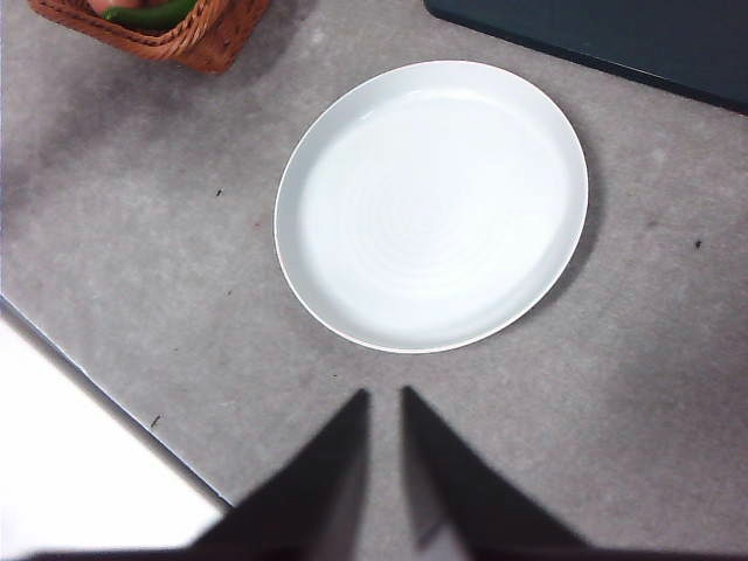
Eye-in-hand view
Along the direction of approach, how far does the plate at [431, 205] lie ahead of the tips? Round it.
21 cm
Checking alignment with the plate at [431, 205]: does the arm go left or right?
right
